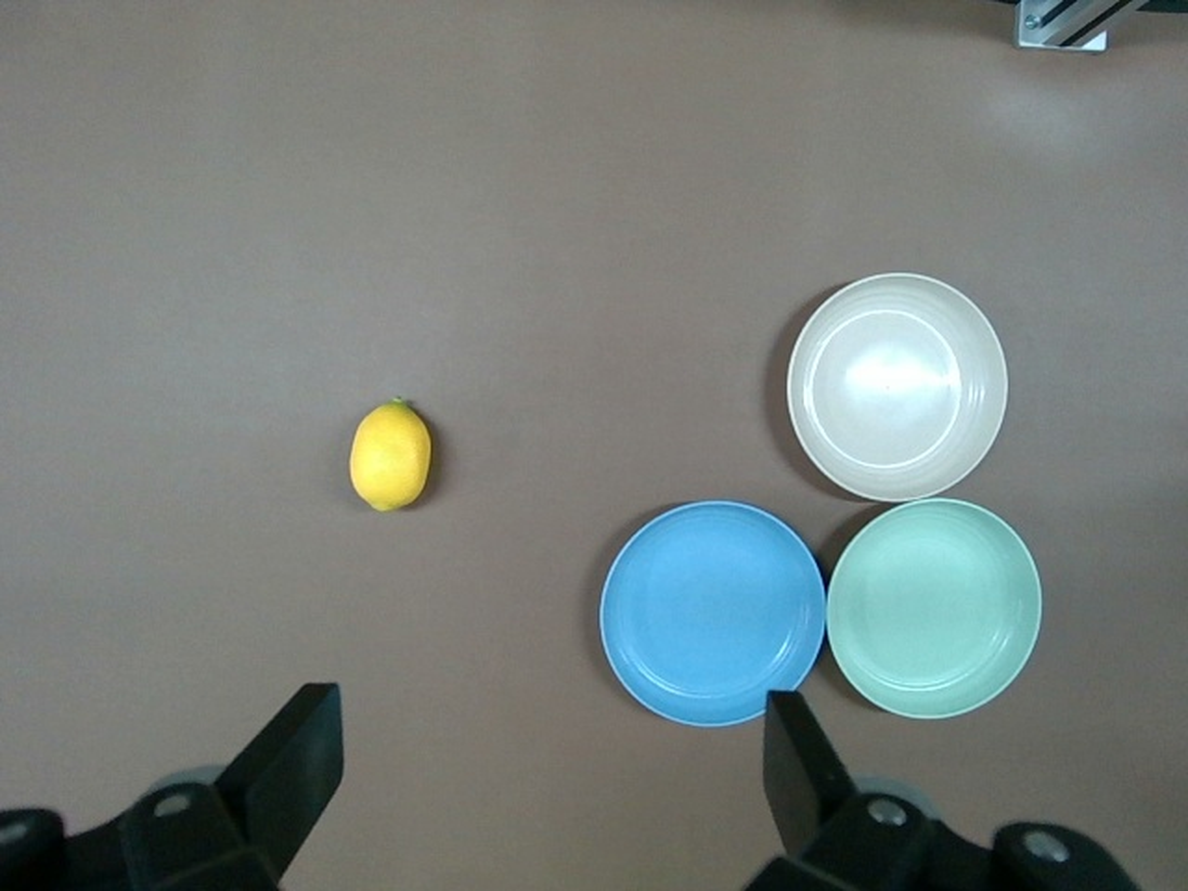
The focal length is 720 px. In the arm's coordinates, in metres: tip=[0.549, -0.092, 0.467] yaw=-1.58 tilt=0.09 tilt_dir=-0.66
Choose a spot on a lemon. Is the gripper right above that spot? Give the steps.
Lemon: at (390, 450)
Spot straight below the gripper: (559, 516)
Gap right in the picture ≈ -0.130 m
Gap up in the picture ≈ 0.061 m
Picture right, in the arm's axes = (cos(yaw), sin(yaw)) = (cos(-1.58), sin(-1.58)) = (-0.009, -1.000)
Picture up, in the arm's axes = (-sin(yaw), cos(yaw)) = (1.000, -0.009)
Move = gap right · picture right + gap up · picture up = -0.130 · (-0.009, -1.000) + 0.061 · (1.000, -0.009) = (0.062, 0.129) m
Goal = tip + move = (0.549, -0.092) + (0.062, 0.129) = (0.611, 0.037) m
Distance to move = √(0.062² + 0.129²) = 0.143 m
Lined up (within 0.02 m)? 0.143 ≥ 0.02, so no
